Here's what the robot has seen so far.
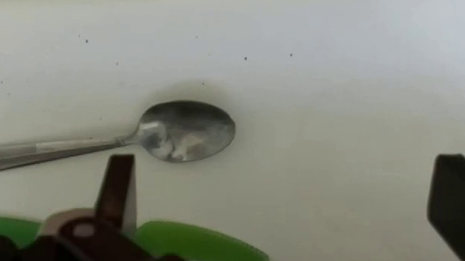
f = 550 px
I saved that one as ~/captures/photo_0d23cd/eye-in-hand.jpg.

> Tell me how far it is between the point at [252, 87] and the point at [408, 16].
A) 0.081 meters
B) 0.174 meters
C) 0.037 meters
A) 0.081 meters
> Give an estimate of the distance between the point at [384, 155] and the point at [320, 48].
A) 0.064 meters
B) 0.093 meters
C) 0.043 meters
A) 0.064 meters
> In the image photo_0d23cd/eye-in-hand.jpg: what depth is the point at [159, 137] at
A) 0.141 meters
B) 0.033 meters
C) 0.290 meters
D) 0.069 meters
C) 0.290 meters
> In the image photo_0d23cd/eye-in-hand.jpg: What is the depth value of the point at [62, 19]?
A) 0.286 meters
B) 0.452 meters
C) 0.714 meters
A) 0.286 meters
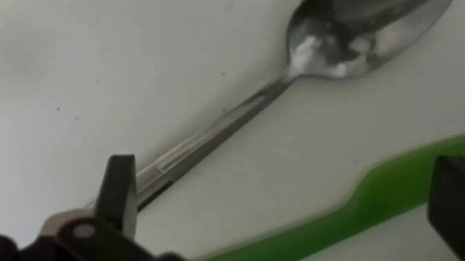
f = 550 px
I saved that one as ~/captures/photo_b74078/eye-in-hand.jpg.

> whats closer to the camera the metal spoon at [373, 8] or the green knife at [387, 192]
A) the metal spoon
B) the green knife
A) the metal spoon
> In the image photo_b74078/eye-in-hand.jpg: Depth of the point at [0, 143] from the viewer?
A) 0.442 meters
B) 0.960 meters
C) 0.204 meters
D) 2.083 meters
C) 0.204 meters
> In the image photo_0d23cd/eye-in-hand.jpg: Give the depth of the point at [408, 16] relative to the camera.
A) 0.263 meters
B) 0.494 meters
A) 0.263 meters
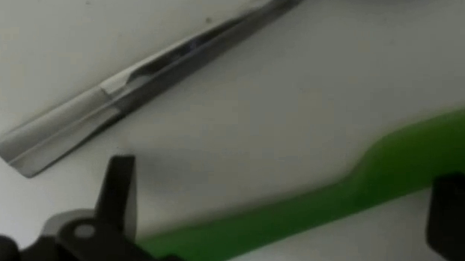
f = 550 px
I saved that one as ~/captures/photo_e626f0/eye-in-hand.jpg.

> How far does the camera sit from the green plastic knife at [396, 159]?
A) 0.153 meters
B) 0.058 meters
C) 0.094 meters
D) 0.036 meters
A) 0.153 meters
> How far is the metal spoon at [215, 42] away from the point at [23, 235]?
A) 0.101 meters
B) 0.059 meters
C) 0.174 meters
A) 0.101 meters
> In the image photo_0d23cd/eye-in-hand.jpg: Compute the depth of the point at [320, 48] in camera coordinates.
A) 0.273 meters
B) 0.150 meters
A) 0.273 meters
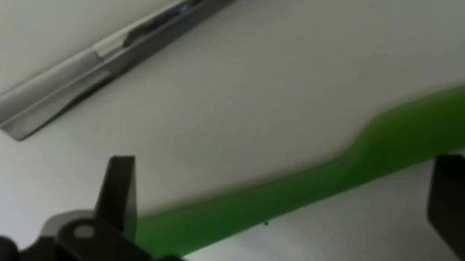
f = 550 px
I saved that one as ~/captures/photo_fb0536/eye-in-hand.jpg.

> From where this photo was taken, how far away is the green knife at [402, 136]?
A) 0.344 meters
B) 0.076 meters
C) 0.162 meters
C) 0.162 meters
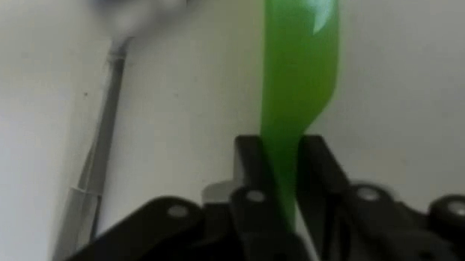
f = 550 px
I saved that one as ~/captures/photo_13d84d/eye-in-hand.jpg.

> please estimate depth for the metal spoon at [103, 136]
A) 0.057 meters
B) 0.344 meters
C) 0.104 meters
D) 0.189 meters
D) 0.189 meters
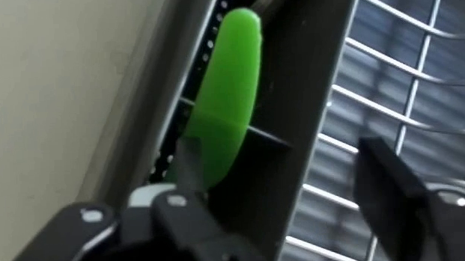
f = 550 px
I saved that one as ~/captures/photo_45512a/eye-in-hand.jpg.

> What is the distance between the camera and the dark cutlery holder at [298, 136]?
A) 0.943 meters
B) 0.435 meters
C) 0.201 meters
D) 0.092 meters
C) 0.201 meters
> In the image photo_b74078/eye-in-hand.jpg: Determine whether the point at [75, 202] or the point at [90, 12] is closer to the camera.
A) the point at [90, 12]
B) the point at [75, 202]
A) the point at [90, 12]
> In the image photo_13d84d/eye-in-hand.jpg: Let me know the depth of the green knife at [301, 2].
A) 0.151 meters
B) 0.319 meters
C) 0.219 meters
A) 0.151 meters
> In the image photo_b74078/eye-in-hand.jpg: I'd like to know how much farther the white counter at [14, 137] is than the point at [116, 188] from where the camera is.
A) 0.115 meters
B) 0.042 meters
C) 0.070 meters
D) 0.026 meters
C) 0.070 meters
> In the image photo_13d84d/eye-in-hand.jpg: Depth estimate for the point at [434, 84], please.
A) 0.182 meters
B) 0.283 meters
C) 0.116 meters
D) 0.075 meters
A) 0.182 meters
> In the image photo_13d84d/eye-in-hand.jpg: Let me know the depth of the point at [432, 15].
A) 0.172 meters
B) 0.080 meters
A) 0.172 meters
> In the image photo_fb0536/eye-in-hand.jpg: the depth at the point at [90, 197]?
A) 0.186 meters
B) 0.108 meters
A) 0.186 meters
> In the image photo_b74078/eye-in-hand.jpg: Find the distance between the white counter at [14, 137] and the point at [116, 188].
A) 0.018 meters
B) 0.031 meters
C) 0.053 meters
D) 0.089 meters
D) 0.089 meters
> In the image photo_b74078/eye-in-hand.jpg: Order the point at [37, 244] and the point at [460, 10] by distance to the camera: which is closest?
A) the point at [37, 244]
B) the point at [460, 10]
A) the point at [37, 244]
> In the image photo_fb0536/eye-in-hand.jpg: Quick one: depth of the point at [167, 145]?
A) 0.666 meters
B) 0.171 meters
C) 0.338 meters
B) 0.171 meters
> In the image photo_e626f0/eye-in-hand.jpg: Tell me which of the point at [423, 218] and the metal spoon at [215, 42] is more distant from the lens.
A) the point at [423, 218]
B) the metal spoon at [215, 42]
A) the point at [423, 218]
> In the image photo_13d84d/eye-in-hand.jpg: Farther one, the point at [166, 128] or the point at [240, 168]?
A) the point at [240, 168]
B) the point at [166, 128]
B) the point at [166, 128]
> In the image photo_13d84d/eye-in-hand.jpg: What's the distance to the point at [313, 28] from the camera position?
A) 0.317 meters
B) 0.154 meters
B) 0.154 meters
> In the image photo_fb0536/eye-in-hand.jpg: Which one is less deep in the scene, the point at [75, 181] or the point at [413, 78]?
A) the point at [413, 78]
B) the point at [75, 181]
A) the point at [413, 78]
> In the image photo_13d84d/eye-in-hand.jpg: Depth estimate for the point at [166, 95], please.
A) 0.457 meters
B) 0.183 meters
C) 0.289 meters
B) 0.183 meters
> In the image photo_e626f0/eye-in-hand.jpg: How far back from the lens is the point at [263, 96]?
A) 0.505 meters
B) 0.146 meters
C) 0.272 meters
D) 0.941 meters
B) 0.146 meters
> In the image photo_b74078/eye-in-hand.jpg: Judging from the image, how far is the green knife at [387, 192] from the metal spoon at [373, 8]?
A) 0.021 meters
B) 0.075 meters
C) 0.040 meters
B) 0.075 meters
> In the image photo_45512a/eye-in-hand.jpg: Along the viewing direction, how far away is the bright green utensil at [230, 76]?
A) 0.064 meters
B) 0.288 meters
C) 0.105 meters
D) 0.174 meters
D) 0.174 meters
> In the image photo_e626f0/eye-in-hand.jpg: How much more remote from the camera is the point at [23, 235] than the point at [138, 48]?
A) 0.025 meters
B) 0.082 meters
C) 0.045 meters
C) 0.045 meters
